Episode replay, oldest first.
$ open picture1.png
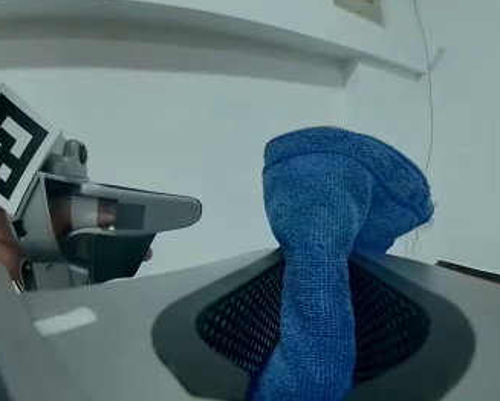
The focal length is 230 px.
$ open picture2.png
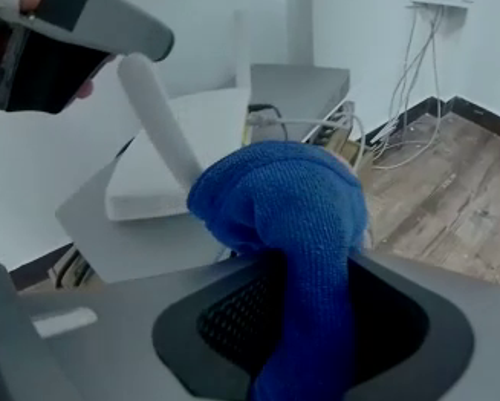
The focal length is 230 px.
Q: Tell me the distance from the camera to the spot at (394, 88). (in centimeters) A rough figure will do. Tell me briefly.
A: Looks like 58 centimeters.
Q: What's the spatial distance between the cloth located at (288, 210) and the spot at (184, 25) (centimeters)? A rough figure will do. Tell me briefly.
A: Roughly 49 centimeters.
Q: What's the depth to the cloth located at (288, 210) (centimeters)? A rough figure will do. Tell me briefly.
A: Close to 10 centimeters.
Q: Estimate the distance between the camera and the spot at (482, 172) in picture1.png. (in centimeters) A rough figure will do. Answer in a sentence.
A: Its depth is about 95 centimeters.
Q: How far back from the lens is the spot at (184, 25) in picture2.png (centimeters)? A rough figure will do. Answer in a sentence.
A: The spot at (184, 25) in picture2.png sits about 40 centimeters away.
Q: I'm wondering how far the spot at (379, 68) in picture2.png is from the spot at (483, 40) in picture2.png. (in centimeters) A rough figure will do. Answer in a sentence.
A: My estimate is 52 centimeters.
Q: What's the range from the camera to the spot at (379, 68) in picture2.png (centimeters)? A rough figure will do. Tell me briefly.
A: Roughly 51 centimeters from the viewpoint.
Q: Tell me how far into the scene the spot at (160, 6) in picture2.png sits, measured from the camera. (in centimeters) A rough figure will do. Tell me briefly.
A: Approximately 36 centimeters.
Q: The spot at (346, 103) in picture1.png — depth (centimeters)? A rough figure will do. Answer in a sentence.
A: Its depth is about 102 centimeters.
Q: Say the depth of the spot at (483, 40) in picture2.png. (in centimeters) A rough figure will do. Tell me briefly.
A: 42 centimeters, roughly.
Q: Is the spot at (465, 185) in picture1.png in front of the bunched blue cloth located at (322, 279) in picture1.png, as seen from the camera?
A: No
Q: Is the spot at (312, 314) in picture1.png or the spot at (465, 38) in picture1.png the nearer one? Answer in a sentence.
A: I'd say the spot at (312, 314) in picture1.png.
